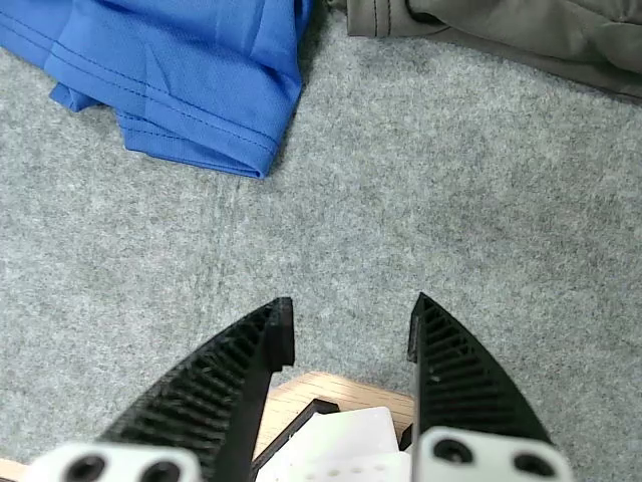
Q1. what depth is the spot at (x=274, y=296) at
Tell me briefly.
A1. 9.5in.

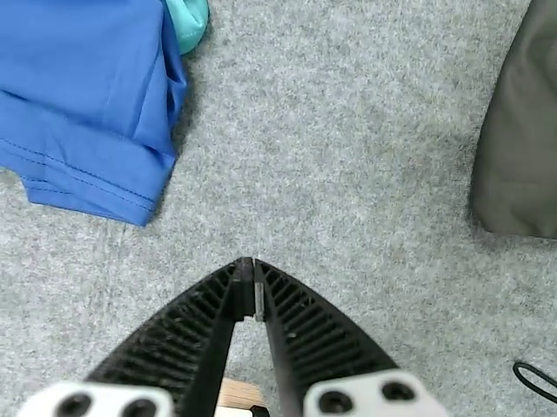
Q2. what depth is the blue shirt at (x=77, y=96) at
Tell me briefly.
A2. 8.5in.

